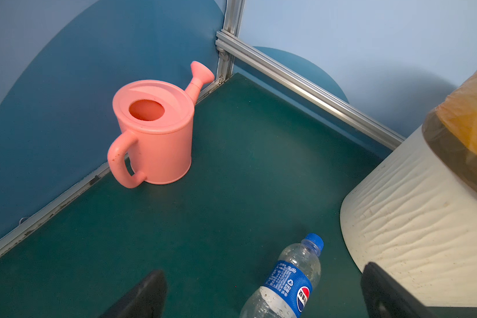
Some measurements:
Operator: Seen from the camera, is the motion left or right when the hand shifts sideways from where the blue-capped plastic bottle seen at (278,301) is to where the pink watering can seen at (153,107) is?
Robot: left
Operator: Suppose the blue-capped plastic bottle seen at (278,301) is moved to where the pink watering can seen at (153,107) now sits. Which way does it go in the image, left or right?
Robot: left
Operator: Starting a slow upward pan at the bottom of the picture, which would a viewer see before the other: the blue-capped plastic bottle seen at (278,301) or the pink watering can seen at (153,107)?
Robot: the blue-capped plastic bottle
